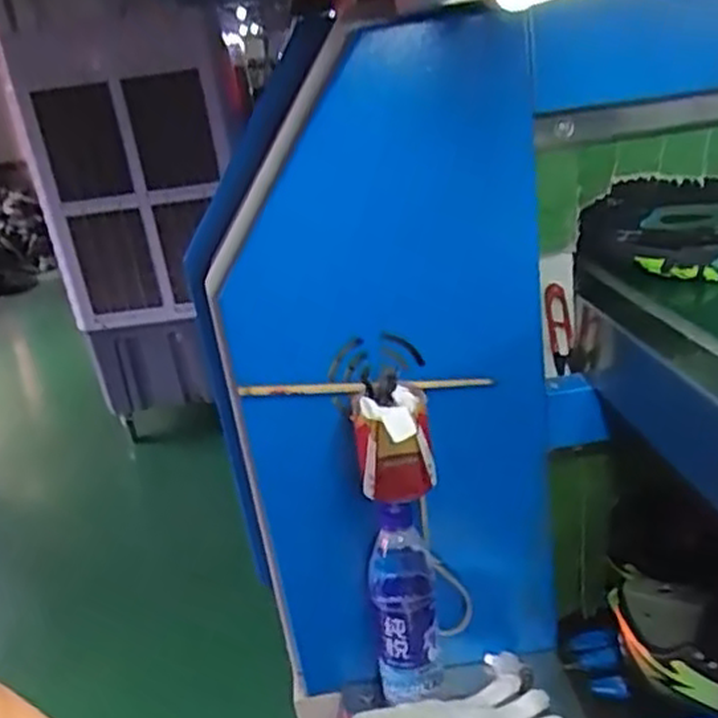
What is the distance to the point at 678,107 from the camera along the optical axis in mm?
676

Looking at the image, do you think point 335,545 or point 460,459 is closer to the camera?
point 335,545

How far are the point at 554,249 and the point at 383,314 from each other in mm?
212

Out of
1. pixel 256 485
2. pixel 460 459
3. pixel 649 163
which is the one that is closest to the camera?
pixel 649 163

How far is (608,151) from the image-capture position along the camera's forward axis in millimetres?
693

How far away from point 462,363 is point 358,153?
0.242 m

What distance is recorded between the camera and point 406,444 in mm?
642

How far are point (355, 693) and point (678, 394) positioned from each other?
0.488 m

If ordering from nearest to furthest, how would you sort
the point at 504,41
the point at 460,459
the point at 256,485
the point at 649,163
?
1. the point at 504,41
2. the point at 649,163
3. the point at 256,485
4. the point at 460,459

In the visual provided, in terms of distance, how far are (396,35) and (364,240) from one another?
0.244 m

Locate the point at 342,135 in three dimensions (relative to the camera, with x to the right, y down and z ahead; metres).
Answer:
(-0.014, -0.201, 0.723)

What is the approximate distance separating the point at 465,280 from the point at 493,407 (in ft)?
0.459

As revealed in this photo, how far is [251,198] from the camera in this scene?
2.721 ft

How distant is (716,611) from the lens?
71.2 centimetres

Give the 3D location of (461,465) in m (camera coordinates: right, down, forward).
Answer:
(0.115, 0.119, 0.861)

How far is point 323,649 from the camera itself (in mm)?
827

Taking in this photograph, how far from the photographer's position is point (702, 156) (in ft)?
2.288

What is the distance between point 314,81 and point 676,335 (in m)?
0.382

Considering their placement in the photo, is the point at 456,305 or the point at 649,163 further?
the point at 456,305

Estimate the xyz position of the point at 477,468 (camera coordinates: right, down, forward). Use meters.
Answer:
(0.132, 0.122, 0.857)

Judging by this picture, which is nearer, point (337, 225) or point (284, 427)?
point (284, 427)

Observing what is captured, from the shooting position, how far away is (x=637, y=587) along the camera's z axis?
75.6 cm

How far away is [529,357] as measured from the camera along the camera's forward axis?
2.532ft
